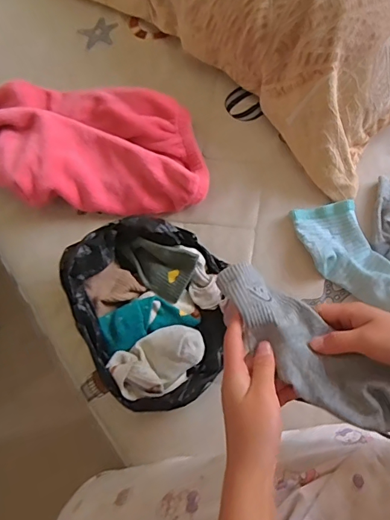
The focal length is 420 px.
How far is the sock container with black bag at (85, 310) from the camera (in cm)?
51.0
